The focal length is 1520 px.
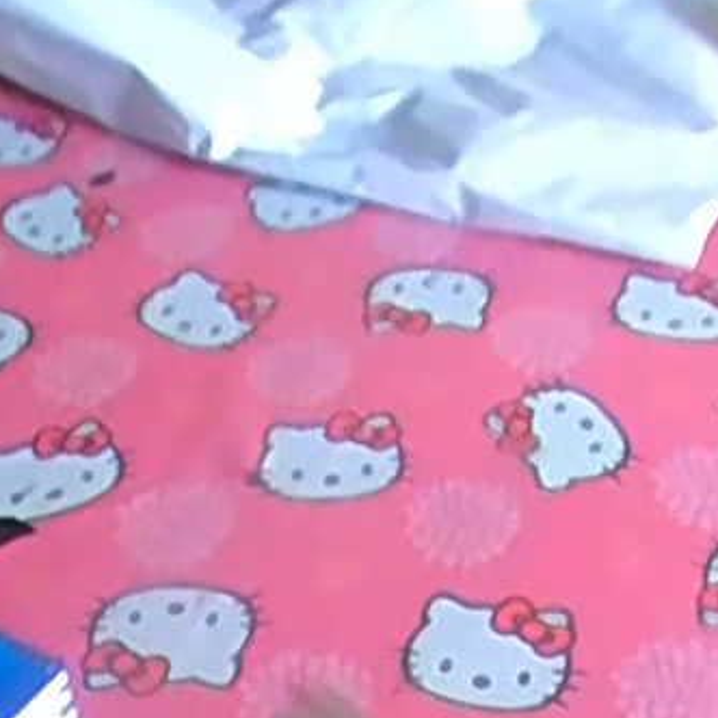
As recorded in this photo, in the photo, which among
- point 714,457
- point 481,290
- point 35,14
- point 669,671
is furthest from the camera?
point 35,14

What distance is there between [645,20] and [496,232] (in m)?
0.332

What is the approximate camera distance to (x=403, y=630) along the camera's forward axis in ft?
2.476

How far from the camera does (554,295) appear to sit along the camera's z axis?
100.2cm

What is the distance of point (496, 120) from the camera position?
1126 millimetres

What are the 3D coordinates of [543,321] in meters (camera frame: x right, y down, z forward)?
(0.118, -0.024, 0.975)

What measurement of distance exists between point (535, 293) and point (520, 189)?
0.081 m

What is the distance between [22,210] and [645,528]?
509mm

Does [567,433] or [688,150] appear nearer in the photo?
[567,433]

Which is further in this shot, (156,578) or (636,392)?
(636,392)

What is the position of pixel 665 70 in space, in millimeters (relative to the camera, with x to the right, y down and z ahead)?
(240, -225, 1206)

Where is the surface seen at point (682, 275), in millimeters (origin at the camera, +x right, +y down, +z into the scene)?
(212, -54, 998)

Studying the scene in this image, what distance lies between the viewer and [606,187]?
1.040m

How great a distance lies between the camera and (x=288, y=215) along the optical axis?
1093 mm

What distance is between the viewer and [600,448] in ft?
2.828

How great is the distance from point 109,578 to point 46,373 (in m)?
0.192

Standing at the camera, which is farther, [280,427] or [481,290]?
[481,290]

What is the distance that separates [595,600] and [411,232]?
1.205ft

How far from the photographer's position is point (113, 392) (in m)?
0.914

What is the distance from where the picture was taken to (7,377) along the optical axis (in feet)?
3.073

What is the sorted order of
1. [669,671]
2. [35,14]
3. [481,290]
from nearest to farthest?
[669,671]
[481,290]
[35,14]

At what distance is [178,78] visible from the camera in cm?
114.5

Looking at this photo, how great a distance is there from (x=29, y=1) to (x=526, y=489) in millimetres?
564
